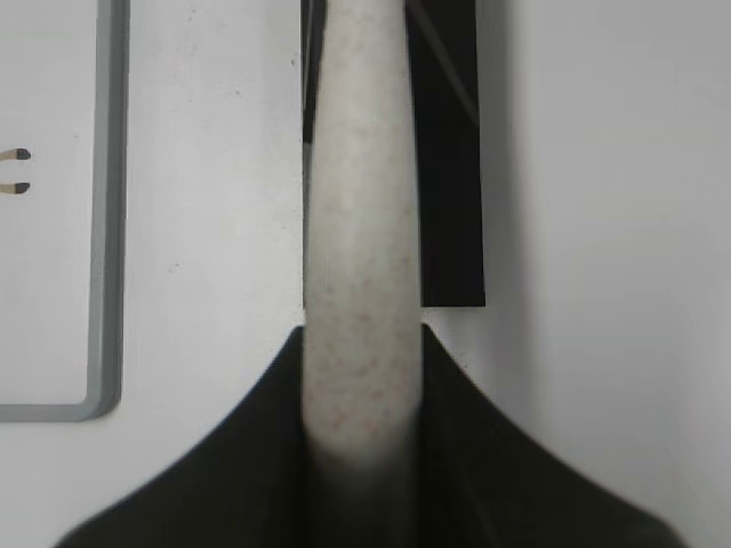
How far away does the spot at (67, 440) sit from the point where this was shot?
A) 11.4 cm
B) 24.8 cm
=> B)
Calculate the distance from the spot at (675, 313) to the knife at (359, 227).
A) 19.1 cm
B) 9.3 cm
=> A)
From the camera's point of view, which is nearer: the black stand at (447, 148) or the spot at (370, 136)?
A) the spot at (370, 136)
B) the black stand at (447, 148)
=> A)
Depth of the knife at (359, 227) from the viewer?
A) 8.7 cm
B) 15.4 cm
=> A)
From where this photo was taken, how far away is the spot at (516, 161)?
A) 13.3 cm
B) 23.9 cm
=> B)
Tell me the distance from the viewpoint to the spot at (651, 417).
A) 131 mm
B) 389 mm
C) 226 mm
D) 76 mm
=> C)
